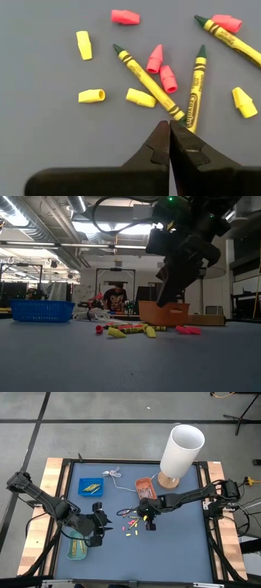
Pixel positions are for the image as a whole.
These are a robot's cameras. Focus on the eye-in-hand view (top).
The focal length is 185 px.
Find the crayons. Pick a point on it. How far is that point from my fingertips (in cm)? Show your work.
Where the fingertips would meet: at (168, 133), depth ≈ 10.9 cm
Crayons: at (152, 84), depth ≈ 15.5 cm
Ahead = object depth - fingertip depth = 15.5 - 10.9 = 4.6 cm
Right of the fingertips ≈ -1.0 cm
Down from the fingertips ≈ -3.3 cm
Distance = √(ahead² + right² + down²) = √(4.6² + (-1.0)² + (-3.3)²) = 5.7 cm
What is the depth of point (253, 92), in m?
0.153
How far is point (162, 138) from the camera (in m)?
0.081
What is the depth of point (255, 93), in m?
0.153
